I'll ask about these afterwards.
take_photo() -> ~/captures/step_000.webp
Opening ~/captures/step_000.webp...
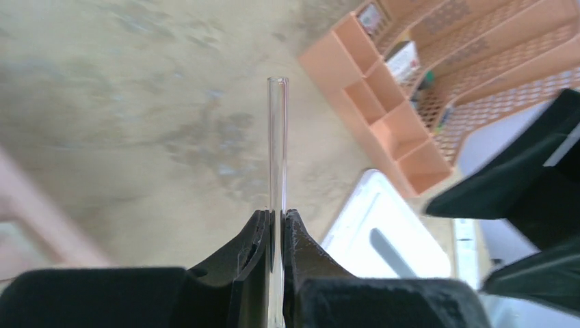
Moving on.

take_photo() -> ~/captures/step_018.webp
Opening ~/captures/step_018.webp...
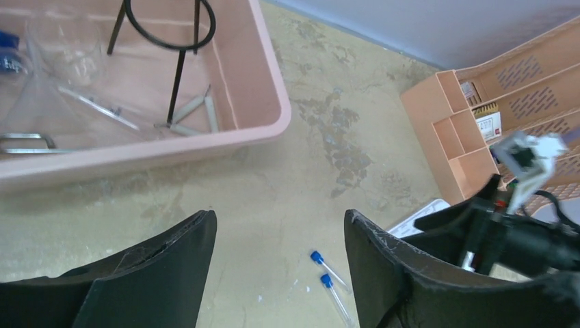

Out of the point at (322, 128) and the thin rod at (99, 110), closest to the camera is the thin rod at (99, 110).
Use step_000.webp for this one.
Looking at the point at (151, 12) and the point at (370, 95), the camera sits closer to the point at (151, 12).
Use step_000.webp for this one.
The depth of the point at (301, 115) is 46.2cm.
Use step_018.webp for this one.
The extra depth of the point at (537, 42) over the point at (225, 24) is 27.8cm.
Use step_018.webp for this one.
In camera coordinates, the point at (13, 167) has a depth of 18.3cm.
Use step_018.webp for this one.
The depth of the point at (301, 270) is 41.0cm.
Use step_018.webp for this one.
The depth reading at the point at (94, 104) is 33.2cm.
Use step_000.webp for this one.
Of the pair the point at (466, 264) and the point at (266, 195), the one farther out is the point at (466, 264).
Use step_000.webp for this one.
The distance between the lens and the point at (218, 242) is 35.6cm.
